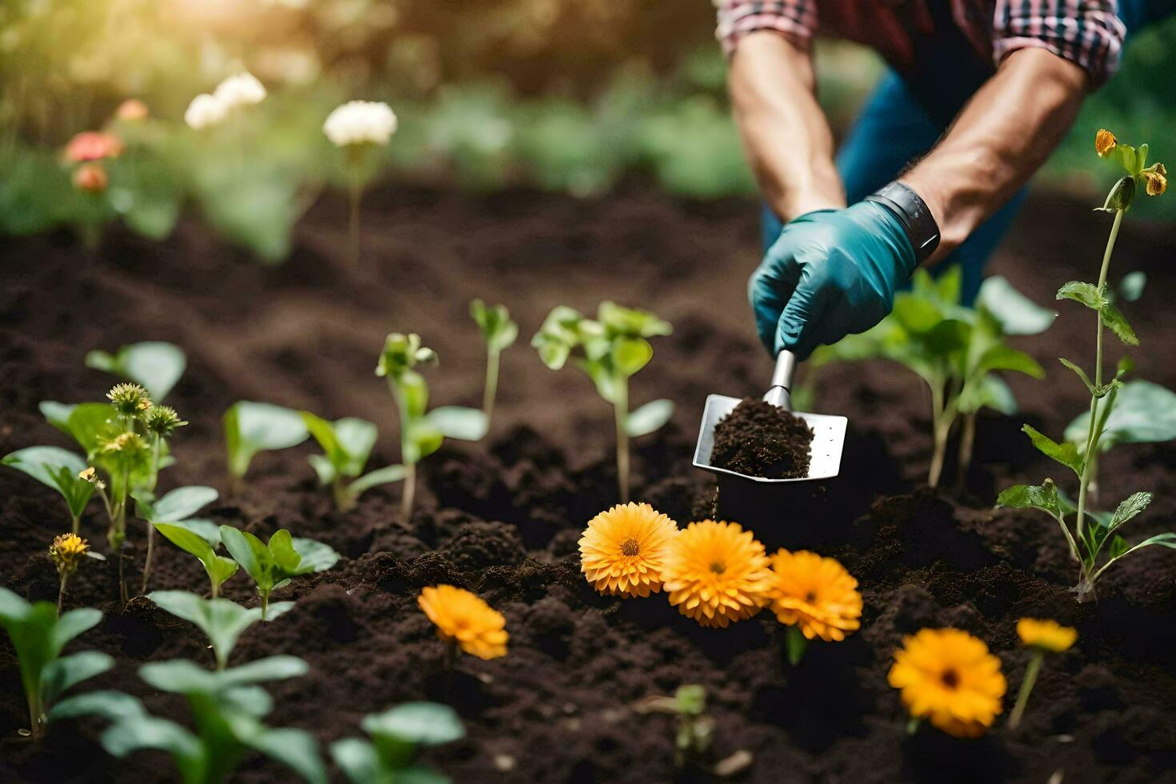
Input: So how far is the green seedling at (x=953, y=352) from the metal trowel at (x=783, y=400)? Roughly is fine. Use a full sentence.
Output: The Euclidean distance from the green seedling at (x=953, y=352) to the metal trowel at (x=783, y=400) measures 19 cm.
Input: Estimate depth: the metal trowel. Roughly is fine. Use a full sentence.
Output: Measured from the camera, the metal trowel is 93 cm away.
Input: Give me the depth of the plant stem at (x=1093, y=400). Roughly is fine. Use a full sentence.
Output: The plant stem at (x=1093, y=400) lies at roughly 86 cm from the camera.
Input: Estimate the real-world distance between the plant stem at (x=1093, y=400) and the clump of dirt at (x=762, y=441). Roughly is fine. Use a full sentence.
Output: The segment joining the plant stem at (x=1093, y=400) and the clump of dirt at (x=762, y=441) has a length of 20 cm.
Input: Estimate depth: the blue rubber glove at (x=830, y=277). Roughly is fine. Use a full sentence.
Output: Relative to the camera, the blue rubber glove at (x=830, y=277) sits at a depth of 92 cm.
